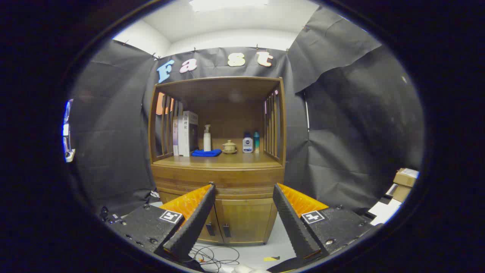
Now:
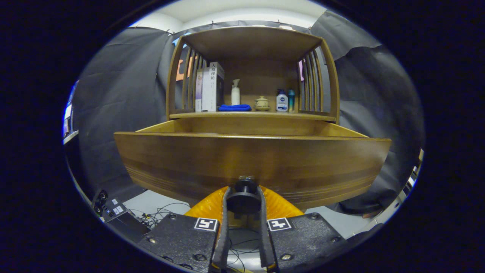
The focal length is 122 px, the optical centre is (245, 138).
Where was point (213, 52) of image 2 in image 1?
[186, 97]
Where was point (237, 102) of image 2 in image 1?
[208, 146]
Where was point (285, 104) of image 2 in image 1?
[250, 146]
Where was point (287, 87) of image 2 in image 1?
[253, 129]
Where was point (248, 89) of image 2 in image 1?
[218, 132]
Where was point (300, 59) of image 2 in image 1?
[265, 99]
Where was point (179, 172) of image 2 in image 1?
hidden
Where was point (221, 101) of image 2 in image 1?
[194, 145]
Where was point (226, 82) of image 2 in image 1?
[199, 127]
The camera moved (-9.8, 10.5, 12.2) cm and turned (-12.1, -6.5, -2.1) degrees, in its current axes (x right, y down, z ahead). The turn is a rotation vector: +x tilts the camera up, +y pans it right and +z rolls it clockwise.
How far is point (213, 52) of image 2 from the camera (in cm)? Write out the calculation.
Same point in image 1: (186, 97)
Lens distortion: too large to triangulate
Depth by eye ≈ 45.7 cm
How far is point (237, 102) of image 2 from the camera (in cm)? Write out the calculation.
Same point in image 1: (208, 146)
Lens distortion: too large to triangulate
Depth by eye ≈ 61.7 cm
